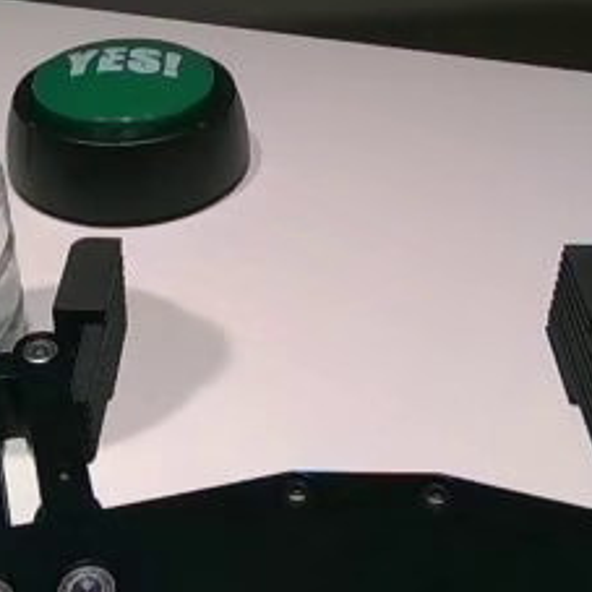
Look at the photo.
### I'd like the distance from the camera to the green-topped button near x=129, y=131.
about 13.3 inches

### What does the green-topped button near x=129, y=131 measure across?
about 3.3 inches

